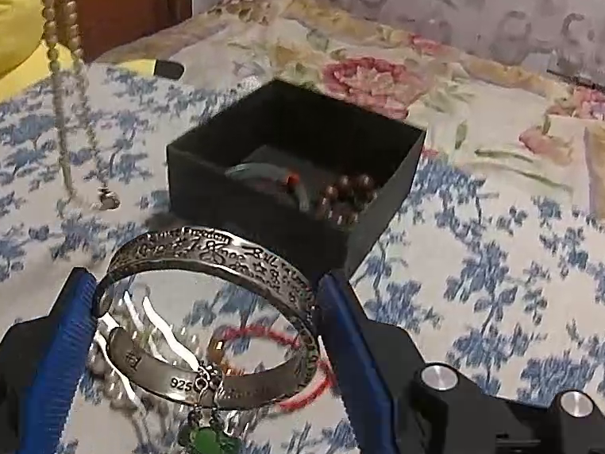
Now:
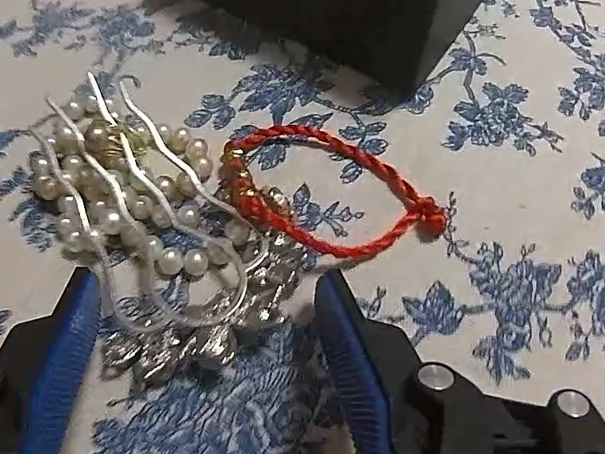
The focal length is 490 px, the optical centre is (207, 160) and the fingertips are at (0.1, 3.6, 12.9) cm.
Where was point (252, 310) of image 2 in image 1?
[231, 439]
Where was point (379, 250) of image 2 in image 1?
[306, 402]
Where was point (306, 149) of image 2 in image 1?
[262, 341]
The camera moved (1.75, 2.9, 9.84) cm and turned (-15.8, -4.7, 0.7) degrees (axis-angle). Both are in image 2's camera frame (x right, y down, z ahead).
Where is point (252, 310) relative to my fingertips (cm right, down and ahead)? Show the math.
Match in image 1: (231, 439)
Lens distortion: too large to triangulate
Estimated depth ~ 12.5 cm
Right of the camera ~ 1.2 cm
Down from the camera ~ 4.0 cm
From the fingertips = (right, down, depth) - fingertips = (1.2, 4.0, 12.5) - (0.1, 3.6, 12.9) = (1.1, 0.4, -0.4) cm
Would closing now pinch that exact spot? yes
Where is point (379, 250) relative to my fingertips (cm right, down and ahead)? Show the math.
Match in image 1: (306, 402)
Lens distortion: too large to triangulate
Estimated depth ~ 13.8 cm
Right of the camera ~ 5.1 cm
Down from the camera ~ 2.7 cm
From the fingertips = (right, down, depth) - fingertips = (5.1, 2.7, 13.8) - (0.1, 3.6, 12.9) = (5.0, -0.9, 0.9) cm
Would closing now pinch that exact spot? maybe
